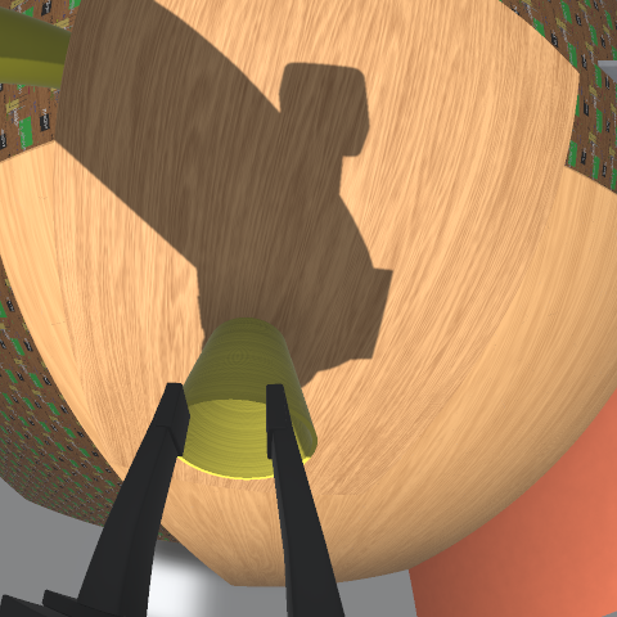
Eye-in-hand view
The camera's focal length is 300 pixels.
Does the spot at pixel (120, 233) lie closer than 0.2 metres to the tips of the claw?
Yes.
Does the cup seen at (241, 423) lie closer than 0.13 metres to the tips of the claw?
Yes.
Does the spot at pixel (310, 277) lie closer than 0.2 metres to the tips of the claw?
Yes.
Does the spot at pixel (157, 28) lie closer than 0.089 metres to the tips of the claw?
No.
